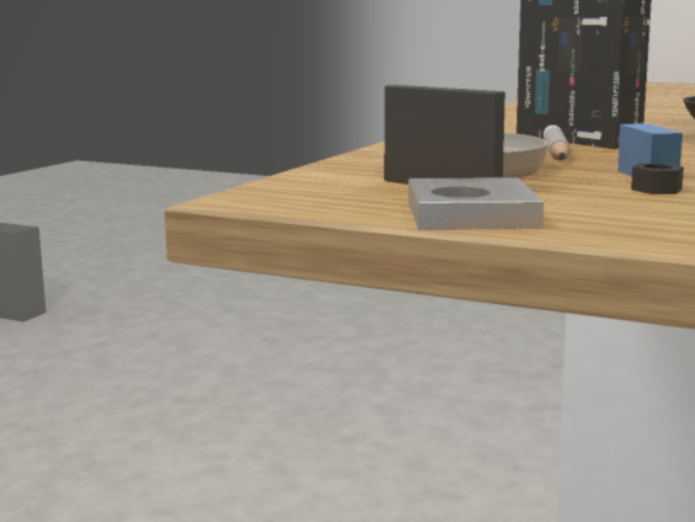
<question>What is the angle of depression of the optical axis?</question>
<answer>15 deg</answer>
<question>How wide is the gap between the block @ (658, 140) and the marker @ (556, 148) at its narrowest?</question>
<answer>35 mm</answer>
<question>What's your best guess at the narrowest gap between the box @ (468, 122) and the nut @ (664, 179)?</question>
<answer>75 mm</answer>
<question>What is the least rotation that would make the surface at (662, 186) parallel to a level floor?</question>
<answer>90 deg</answer>
